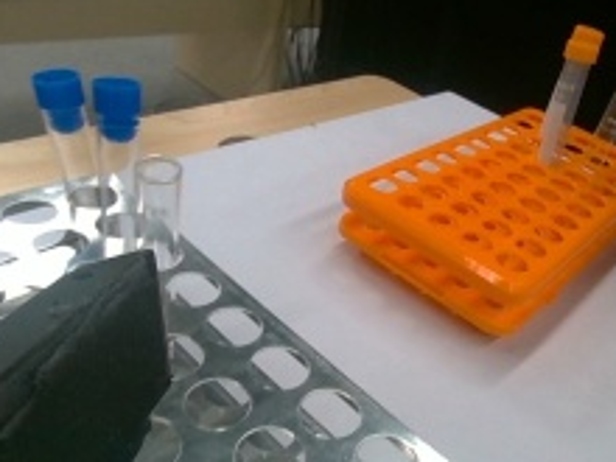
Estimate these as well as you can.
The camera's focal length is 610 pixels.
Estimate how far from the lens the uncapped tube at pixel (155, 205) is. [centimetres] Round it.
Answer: about 22 cm
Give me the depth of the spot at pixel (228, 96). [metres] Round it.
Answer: about 2.13 m
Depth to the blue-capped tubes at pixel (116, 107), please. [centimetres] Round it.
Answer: about 22 cm
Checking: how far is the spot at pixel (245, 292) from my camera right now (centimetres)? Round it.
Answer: about 22 cm
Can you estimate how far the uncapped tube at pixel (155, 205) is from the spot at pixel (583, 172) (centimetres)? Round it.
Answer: about 31 cm
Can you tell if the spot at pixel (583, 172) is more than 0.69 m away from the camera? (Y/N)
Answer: N
